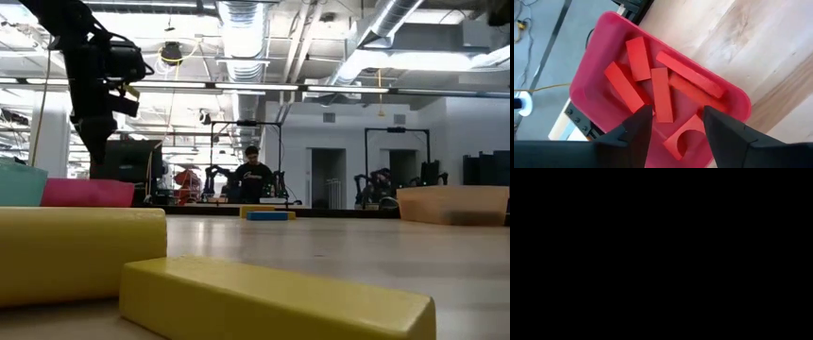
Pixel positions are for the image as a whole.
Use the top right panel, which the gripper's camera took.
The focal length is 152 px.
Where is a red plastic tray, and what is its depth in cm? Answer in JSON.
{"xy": [589, 70], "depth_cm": 19.8}
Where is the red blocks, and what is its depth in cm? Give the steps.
Location: (659, 94)
Endpoints: (658, 68), (665, 122)
Size in pixels = √((665 − 658)² + (122 − 68)²) = 54 px
Physical size ≈ 7.2 cm
Distance from the camera = focal length × physical size / size in pixels = 152 × 7.2 / 54 = 20.3 cm
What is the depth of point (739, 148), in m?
0.063
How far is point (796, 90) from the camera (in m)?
0.165
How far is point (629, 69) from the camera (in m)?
0.225
